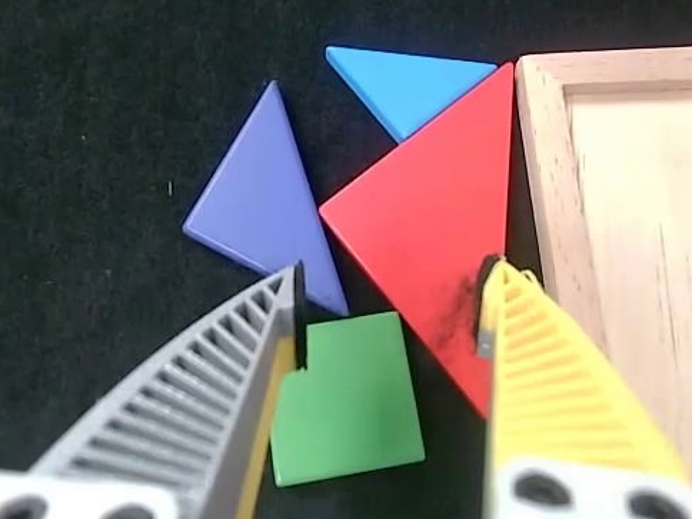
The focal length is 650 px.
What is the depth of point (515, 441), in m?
0.090
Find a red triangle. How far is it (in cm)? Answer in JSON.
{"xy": [433, 229], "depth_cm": 16.5}
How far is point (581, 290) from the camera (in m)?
0.166
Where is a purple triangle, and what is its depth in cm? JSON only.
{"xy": [260, 200], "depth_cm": 16.6}
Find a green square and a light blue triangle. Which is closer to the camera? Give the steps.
Green square: at (340, 399), depth ≈ 15.3 cm
Light blue triangle: at (408, 85), depth ≈ 17.7 cm
Comparison: 15.3 < 17.7
Answer: green square
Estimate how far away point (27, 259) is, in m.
0.172
